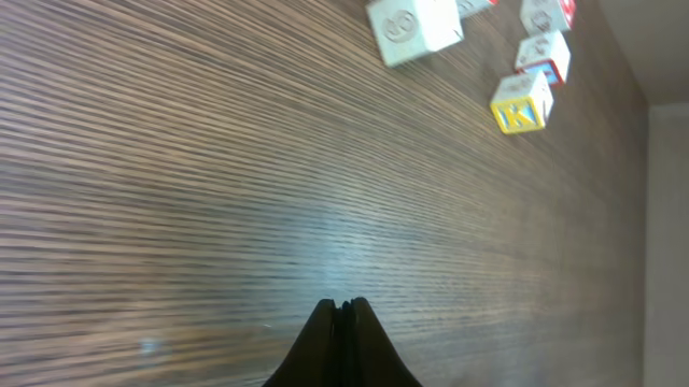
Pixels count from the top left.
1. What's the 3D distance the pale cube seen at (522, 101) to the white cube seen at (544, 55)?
Somewhere around 54mm.
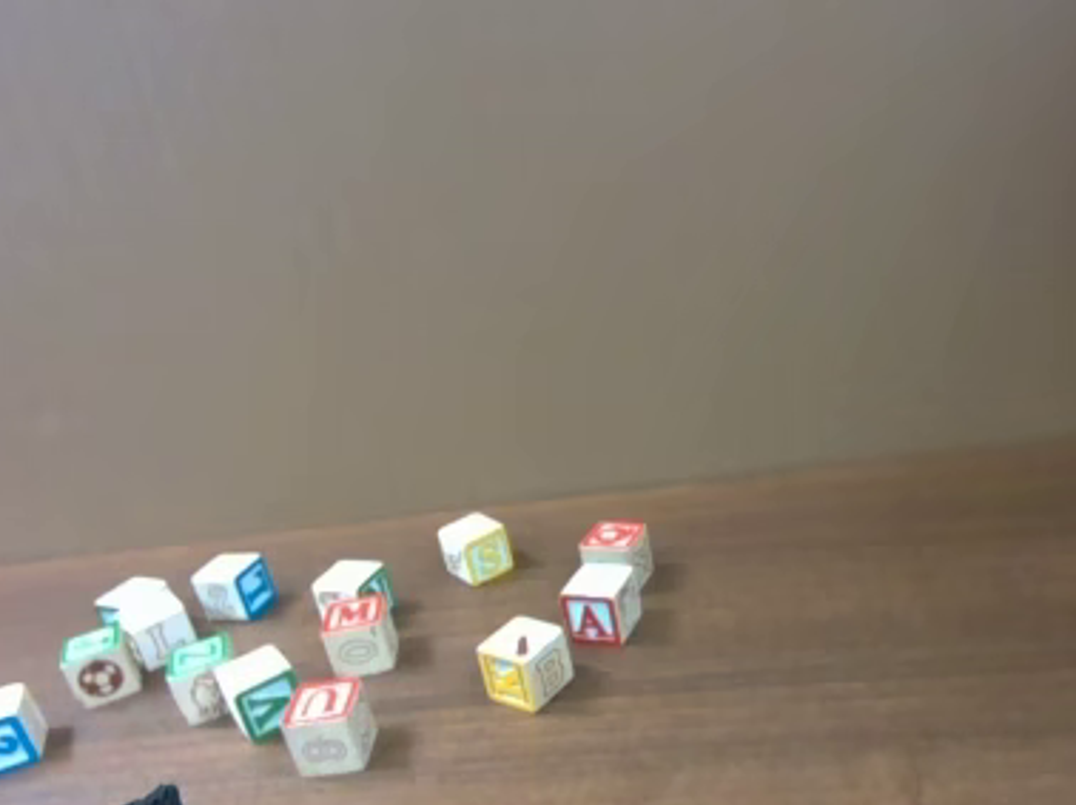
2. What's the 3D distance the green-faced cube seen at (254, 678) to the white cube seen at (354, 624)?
Somewhere around 55mm.
